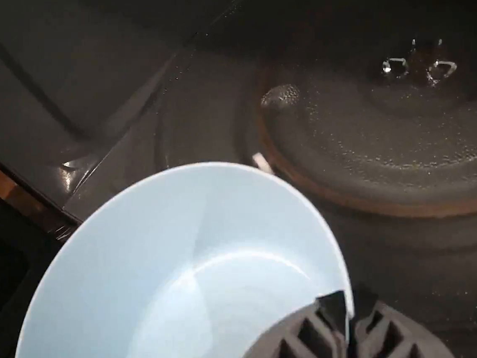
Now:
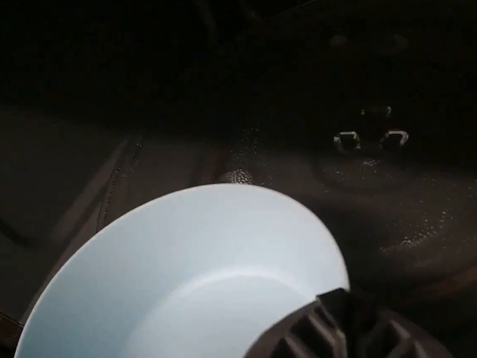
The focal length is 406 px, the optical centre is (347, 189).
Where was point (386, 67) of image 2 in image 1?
[441, 3]
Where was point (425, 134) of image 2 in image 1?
[473, 67]
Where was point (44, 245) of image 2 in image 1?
[95, 138]
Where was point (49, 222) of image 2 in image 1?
[102, 118]
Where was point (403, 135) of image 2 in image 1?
[451, 65]
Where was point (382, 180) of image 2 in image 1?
[427, 105]
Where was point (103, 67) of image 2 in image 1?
out of view
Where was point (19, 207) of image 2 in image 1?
[75, 98]
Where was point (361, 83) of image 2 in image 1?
[415, 15]
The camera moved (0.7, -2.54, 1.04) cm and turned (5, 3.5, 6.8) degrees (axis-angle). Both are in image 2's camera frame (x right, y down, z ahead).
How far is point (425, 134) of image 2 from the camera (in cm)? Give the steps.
Match in image 1: (473, 67)
Lens distortion: small
With the camera's turn undone = (473, 67) rotated by (-5, -3.5, -6.8) degrees = (431, 94)
Shift in y = 94 − 134 = -40 px
Pixels from centre = 94 − 189 = -95 px
Depth = (focal length × move down − pixels from centre × move ahead) ÷ shift = (406 × (-2.54) − (-95) × 1.04) ÷ (-40) = (-1031.24 − (-98.8)) ÷ (-40) = -932.44 ÷ (-40) = 23.3 cm
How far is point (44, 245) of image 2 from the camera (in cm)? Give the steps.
Match in image 1: (95, 138)
Lens distortion: too large to triangulate
Estimated depth ≈ 23.1 cm
